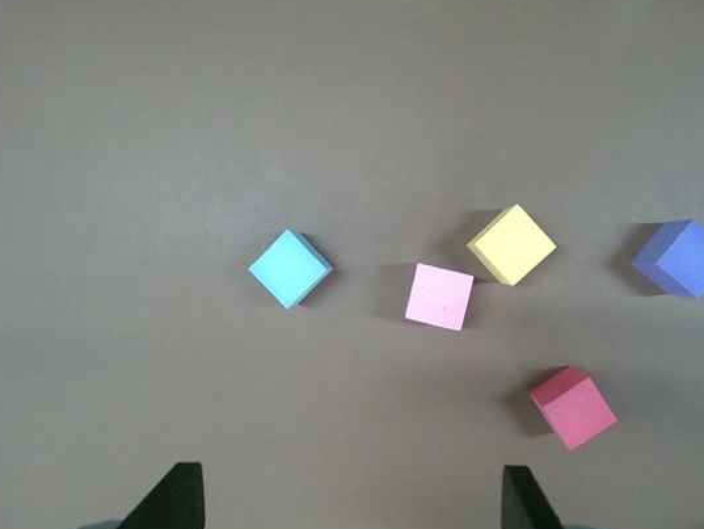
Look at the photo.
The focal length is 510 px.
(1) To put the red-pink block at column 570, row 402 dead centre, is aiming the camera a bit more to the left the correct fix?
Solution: no
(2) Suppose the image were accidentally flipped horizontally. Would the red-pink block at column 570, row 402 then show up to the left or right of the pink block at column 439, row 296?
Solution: left
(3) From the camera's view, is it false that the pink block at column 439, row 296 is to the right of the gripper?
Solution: no
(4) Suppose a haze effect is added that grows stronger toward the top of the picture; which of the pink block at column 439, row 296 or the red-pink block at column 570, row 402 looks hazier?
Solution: the pink block
